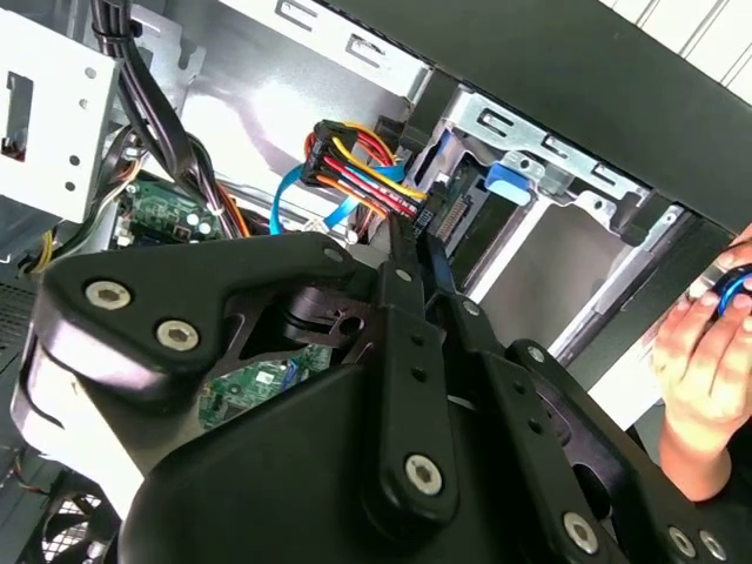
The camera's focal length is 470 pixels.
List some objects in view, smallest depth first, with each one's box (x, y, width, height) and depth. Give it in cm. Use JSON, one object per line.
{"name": "black cable bundle", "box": [92, 0, 151, 239], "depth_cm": 18.5}
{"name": "green circuit board", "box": [121, 181, 100, 63], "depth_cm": 31.9}
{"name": "black cooling fan", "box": [25, 471, 95, 93], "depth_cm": 33.2}
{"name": "green circuit board", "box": [200, 345, 131, 85], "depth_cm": 40.9}

